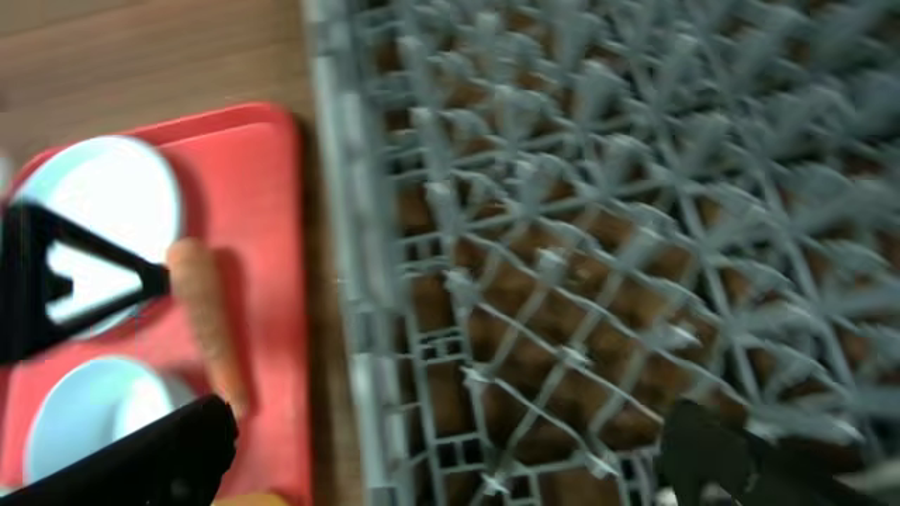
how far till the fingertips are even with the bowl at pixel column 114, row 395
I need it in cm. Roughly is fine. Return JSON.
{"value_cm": 20}
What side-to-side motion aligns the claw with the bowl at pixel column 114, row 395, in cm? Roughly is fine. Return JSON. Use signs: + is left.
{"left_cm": 26}
